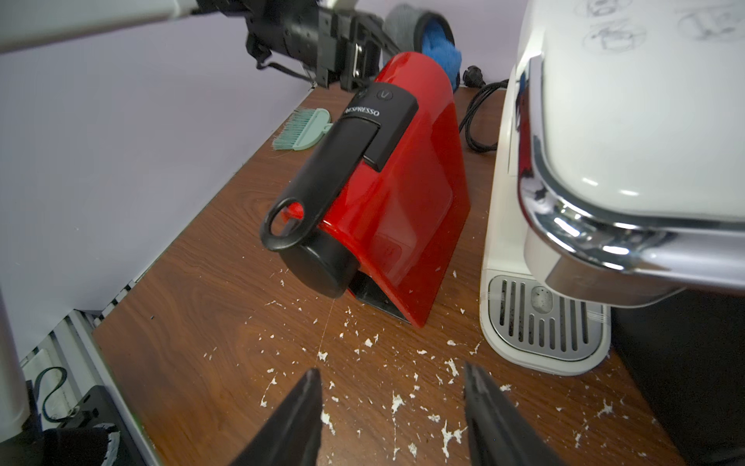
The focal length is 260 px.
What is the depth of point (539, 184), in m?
0.105
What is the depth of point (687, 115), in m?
0.089
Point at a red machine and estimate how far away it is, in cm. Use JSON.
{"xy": [376, 216], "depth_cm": 18.5}
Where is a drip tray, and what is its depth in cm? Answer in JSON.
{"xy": [547, 324], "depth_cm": 25.5}
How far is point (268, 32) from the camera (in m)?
0.290
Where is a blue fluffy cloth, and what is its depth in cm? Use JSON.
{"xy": [438, 47], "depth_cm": 27.6}
